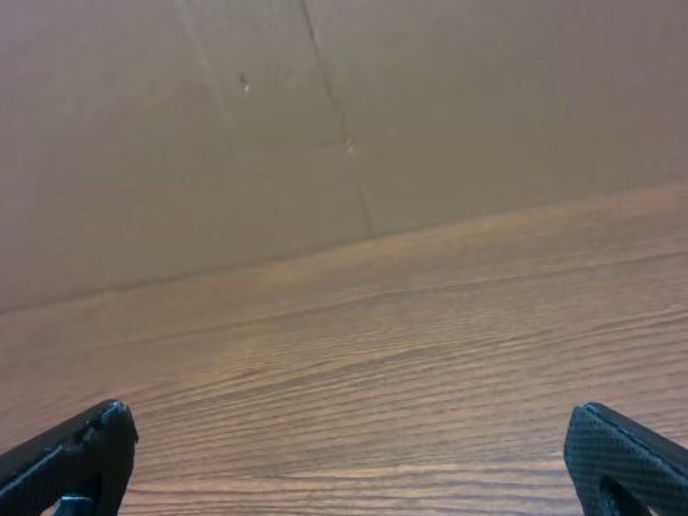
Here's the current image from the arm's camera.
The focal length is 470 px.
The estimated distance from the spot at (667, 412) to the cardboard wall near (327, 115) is 45.5 cm.
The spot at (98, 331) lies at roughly 64.3 cm from the camera.
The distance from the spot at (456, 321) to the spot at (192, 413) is 25.2 cm.
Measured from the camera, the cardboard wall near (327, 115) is 57.4 cm away.
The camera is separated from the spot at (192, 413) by 41.8 cm.
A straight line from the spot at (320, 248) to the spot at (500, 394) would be 38.1 cm long.
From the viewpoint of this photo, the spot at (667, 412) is 28.2 cm away.
